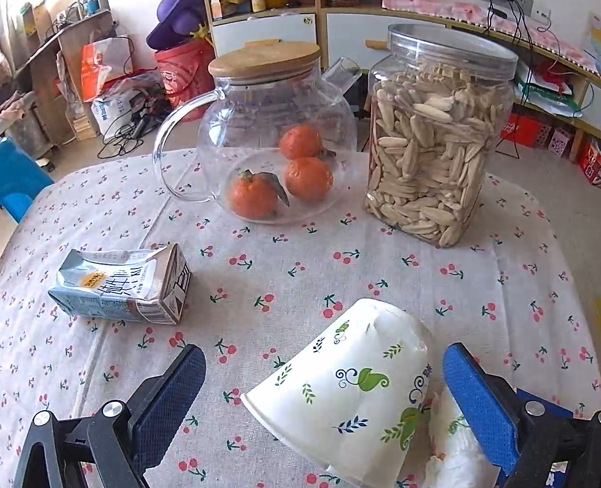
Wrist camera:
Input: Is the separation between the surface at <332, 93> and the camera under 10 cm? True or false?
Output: False
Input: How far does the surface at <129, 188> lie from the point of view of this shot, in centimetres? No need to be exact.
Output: About 30 cm
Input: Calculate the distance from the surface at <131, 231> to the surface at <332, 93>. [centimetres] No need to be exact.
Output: About 22 cm
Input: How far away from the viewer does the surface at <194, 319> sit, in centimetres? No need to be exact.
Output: About 20 cm
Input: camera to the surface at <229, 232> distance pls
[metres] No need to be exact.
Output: About 0.24 m
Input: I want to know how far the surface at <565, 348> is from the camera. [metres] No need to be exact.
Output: About 0.14 m
